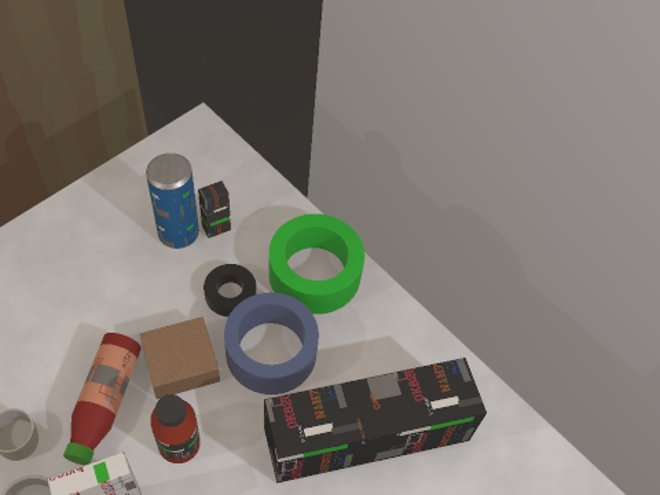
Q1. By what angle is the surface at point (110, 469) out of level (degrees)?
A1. 1°

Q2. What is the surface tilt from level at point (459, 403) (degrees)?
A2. 0°

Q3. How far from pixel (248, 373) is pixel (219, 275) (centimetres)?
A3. 14.7 centimeters

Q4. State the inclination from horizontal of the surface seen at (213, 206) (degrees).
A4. 89°

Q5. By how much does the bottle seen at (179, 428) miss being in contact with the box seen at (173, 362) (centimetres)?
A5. 3.3 centimeters

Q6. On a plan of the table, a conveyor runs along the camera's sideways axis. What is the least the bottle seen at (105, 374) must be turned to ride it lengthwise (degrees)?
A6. 78°

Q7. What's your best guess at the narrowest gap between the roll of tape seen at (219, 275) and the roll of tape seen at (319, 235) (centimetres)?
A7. 1.9 centimeters

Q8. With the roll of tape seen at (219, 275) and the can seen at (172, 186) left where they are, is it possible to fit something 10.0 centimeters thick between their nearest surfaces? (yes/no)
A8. no

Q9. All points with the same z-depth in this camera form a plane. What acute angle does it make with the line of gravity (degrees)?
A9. 57°

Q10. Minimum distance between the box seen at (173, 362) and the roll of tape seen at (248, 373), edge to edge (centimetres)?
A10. 1.4 centimeters

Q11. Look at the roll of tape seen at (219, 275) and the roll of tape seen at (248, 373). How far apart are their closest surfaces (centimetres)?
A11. 0.7 centimeters

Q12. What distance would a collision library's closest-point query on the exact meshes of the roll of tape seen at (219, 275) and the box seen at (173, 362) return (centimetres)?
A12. 2.6 centimeters

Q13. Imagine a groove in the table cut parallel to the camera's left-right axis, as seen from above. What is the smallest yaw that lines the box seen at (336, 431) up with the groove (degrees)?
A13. 15°

